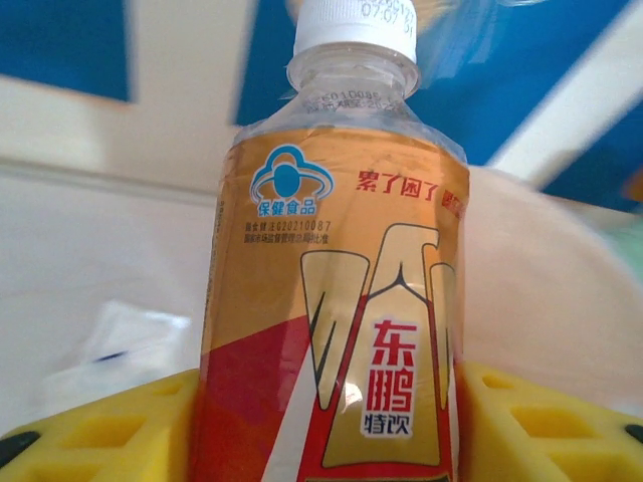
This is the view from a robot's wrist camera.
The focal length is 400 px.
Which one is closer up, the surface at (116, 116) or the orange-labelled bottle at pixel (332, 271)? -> Between the orange-labelled bottle at pixel (332, 271) and the surface at (116, 116), the nearer to the camera turns out to be the orange-labelled bottle at pixel (332, 271).
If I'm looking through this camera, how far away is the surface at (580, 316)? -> The surface at (580, 316) sits 37.1 cm from the camera.
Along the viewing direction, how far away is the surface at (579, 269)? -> From where the picture was taken, the surface at (579, 269) is about 37.1 cm away.
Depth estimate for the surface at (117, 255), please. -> The depth of the surface at (117, 255) is 52.0 cm.
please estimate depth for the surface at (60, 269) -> The surface at (60, 269) is at a depth of 48.5 cm.
